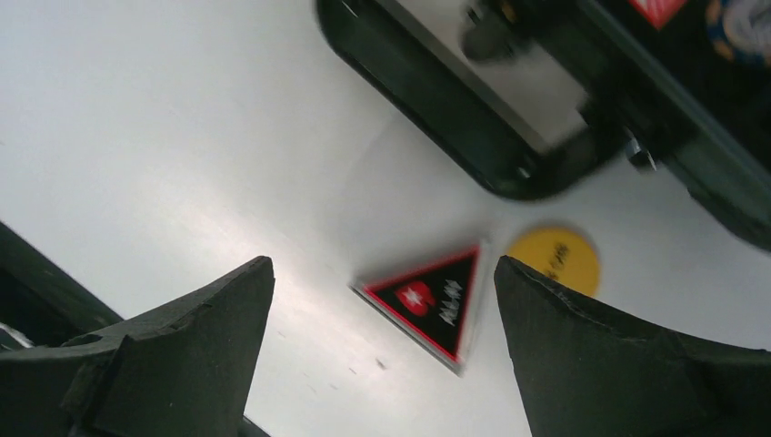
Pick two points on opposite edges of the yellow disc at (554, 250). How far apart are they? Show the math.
Actual size: about 4.1 cm
Edge pixels: (525, 234), (599, 275)
Apparent size = sqrt((599 - 525)^2 + (275 - 234)^2) = 85 px
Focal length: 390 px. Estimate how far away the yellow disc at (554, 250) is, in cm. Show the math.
Depth = focal length * actual size / apparent size = 390 * 4.1 / 85 = 18.8 cm
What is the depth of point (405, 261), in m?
0.19
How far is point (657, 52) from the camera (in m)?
0.13
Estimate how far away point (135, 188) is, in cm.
18.8
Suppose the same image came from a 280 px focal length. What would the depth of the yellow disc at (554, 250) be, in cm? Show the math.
Depth = focal length * actual size / apparent size = 280 * 4.1 / 85 = 13.5 cm
